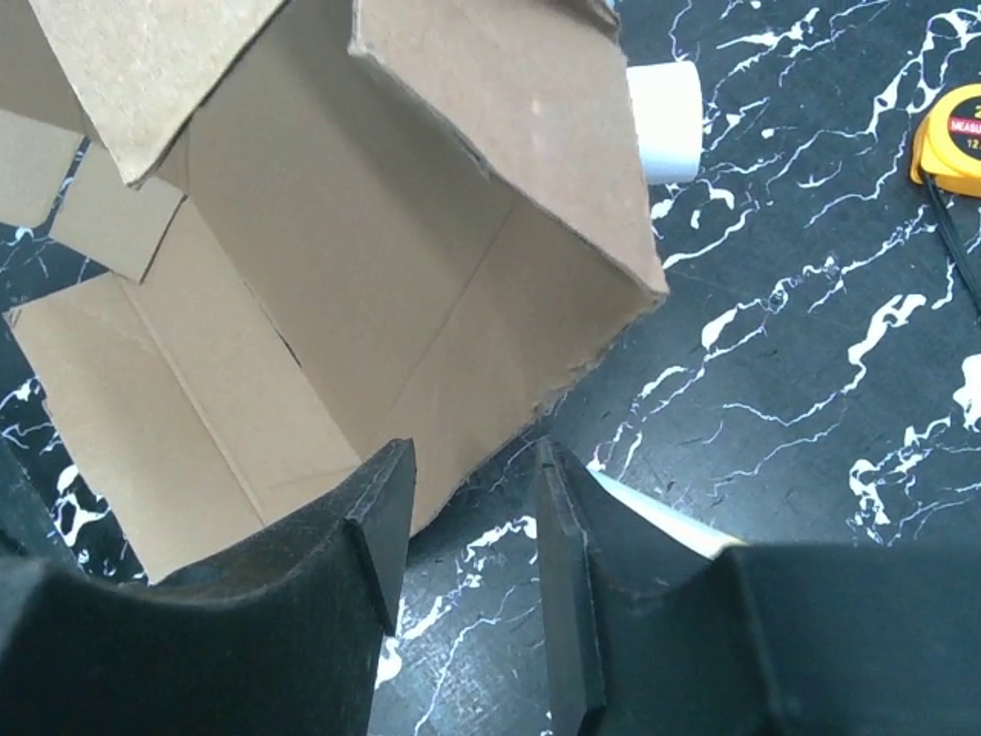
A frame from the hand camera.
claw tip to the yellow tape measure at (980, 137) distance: 0.345 meters
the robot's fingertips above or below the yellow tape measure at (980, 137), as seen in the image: below
